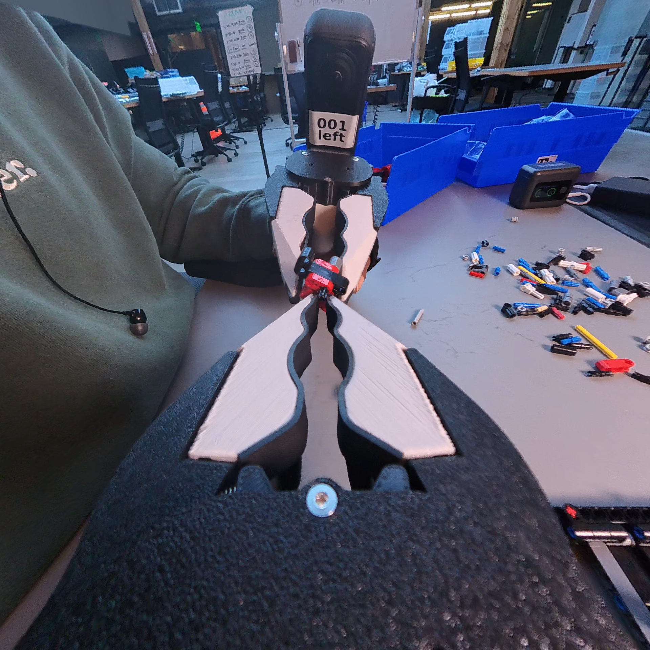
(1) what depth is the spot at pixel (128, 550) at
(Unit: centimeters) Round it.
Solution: 5 cm
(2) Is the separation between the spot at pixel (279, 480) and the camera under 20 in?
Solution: yes
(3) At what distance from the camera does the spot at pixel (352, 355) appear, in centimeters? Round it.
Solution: 9 cm
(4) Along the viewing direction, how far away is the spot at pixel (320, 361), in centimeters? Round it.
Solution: 25 cm
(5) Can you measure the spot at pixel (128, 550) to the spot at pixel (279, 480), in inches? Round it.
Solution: 6 in
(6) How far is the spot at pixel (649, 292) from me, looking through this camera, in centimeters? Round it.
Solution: 28 cm
